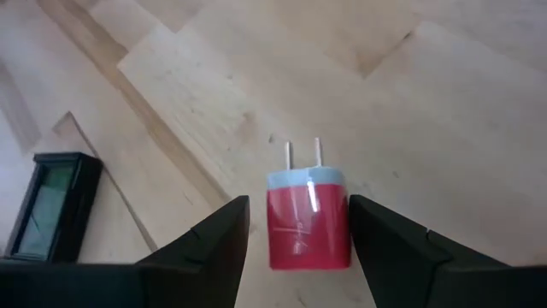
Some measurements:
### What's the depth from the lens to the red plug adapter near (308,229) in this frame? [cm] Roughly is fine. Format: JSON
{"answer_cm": 9}

